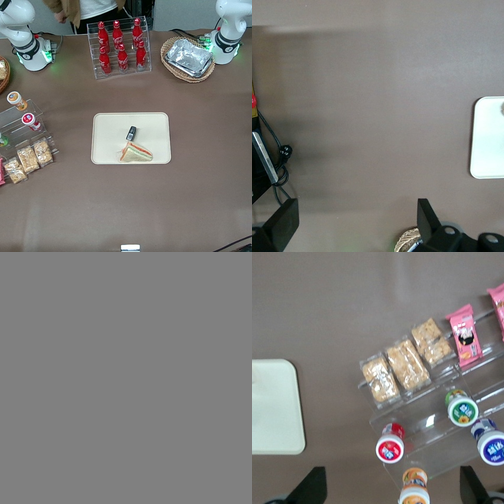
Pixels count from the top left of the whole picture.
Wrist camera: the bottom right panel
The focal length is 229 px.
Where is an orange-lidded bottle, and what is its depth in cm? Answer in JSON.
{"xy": [415, 497], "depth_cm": 39.5}
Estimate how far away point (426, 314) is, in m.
0.546
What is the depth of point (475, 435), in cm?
41.8
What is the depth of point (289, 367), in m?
0.587
